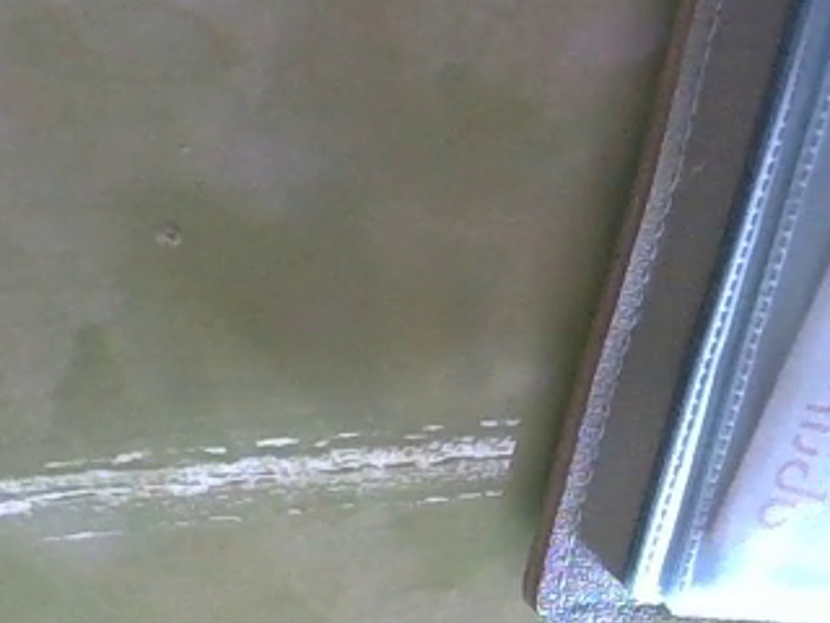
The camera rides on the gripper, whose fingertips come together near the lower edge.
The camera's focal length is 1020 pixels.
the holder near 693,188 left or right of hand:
Right.
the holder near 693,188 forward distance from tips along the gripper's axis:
4cm.
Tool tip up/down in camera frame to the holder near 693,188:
Up.
